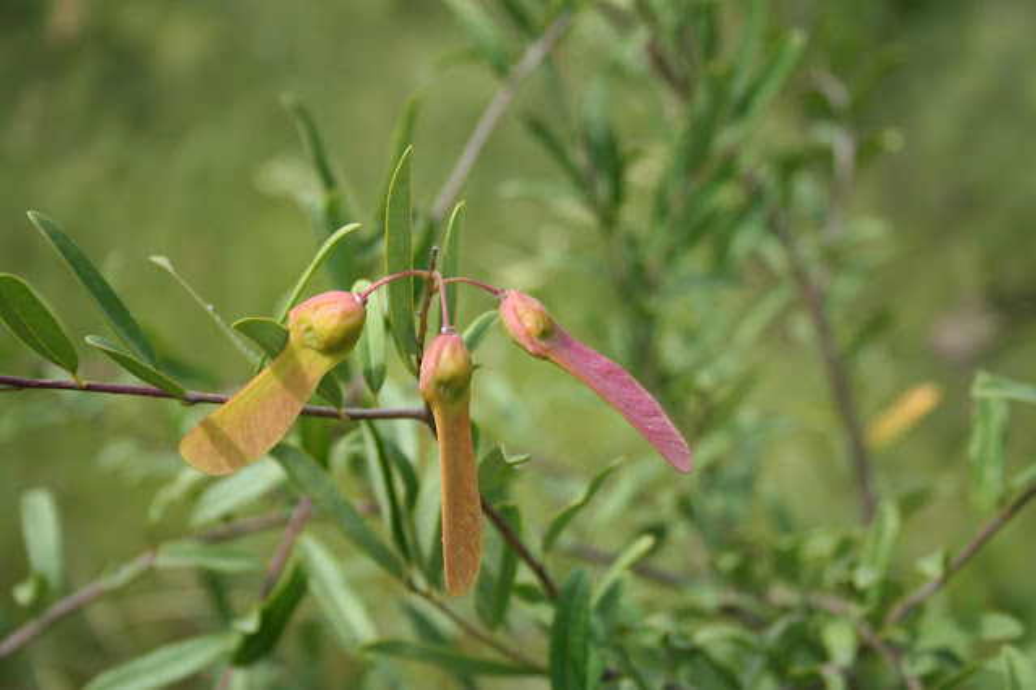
1. Which one's nearer, the point at <993, 417> or the pink tinged pod @ <454, 457>?
The pink tinged pod @ <454, 457> is nearer.
2. How far into the scene is the yellow-green winged seed @ <278, 386>, counting from the camera?
It's 22.0 centimeters away.
3. How far does the camera sit from the dark green leaf @ <401, 259>?
It's 23.7 centimeters away.
